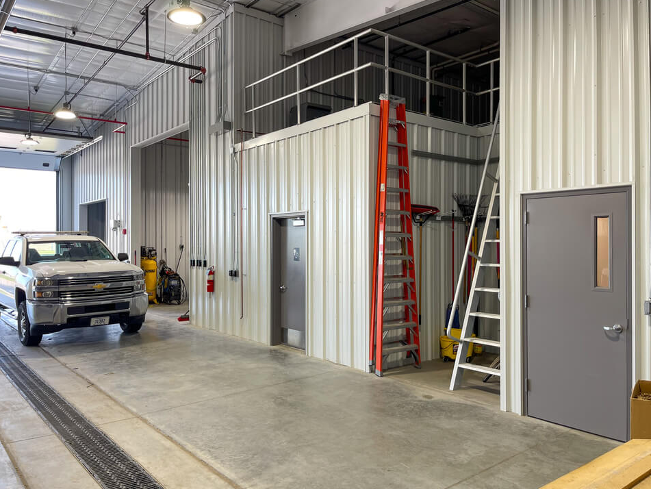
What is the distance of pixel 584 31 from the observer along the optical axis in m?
5.13

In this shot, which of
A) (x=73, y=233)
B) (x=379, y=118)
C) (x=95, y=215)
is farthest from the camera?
(x=95, y=215)

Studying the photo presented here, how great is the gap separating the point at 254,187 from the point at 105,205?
10825mm

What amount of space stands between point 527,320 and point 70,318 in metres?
7.57

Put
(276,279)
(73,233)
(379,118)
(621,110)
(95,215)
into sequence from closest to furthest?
(621,110) < (379,118) < (276,279) < (73,233) < (95,215)

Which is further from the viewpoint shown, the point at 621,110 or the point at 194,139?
the point at 194,139

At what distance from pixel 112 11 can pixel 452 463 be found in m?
10.6

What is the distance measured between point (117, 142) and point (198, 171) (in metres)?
6.67

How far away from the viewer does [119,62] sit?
522 inches

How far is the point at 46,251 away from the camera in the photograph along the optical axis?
10.2 m

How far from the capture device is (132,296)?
9.86 meters

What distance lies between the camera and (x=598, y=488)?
196cm

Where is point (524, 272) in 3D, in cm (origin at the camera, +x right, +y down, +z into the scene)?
(221, 31, 564)

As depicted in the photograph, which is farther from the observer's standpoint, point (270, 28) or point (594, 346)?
point (270, 28)

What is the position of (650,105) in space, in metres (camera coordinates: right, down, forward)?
(2.98, -1.28, 4.64)

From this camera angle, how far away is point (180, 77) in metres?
13.0

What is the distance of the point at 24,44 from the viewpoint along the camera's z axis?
11796mm

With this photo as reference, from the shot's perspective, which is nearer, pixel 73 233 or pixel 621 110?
pixel 621 110

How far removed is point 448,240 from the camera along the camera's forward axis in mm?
8428

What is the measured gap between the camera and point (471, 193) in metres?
8.73

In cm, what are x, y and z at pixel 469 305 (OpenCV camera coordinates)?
(183, 78, 645)

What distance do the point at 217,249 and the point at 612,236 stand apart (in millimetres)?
7985

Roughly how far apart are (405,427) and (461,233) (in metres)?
4.24
